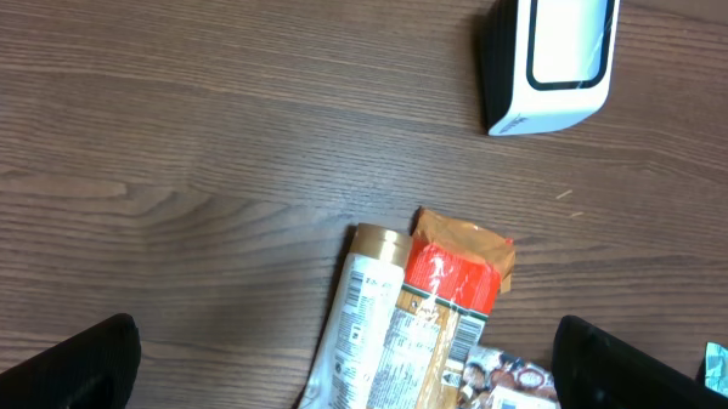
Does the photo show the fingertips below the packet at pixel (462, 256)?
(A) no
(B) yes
B

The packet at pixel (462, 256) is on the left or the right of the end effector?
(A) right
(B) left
A

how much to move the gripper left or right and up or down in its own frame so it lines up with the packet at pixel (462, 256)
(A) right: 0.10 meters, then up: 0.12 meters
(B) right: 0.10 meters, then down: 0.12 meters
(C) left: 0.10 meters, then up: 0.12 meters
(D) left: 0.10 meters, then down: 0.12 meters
B

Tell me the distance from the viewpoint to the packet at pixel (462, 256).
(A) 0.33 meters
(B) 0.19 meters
A

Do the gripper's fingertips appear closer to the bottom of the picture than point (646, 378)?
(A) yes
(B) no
B

